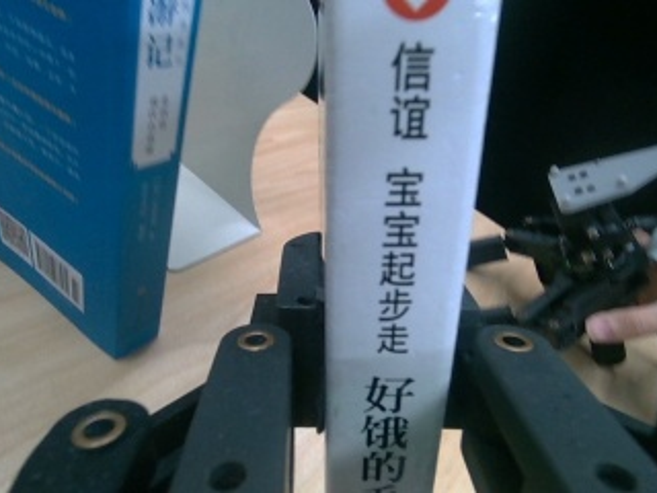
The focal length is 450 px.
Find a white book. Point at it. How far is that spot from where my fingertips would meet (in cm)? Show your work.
Where the fingertips would meet: pixel (348, 276), depth ≈ 11.4 cm
White book: pixel (409, 247), depth ≈ 6.3 cm
Forward = object depth - fingertip depth = 6.3 - 11.4 = -5.1 cm
Right of the fingertips ≈ 0.4 cm
Down from the fingertips ≈ -0.7 cm
Total distance = √(forward² + right² + down²) = √((-5.1)² + 0.4² + (-0.7)²) = 5.2 cm
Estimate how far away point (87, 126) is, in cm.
15.5
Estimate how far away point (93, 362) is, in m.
0.228
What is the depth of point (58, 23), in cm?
13.9
